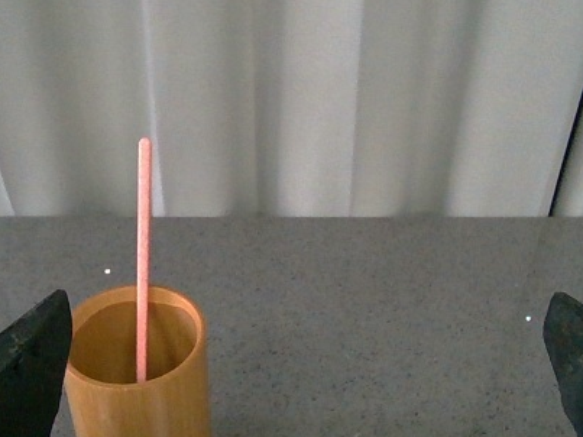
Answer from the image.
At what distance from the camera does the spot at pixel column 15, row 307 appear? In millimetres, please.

~521 mm.

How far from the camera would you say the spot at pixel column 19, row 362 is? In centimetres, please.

~7.9 cm.

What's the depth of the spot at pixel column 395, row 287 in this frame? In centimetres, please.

~56.7 cm.

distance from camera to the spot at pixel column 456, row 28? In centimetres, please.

~57.4 cm.

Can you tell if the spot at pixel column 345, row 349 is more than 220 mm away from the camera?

Yep.

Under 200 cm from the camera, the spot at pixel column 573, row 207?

Yep.

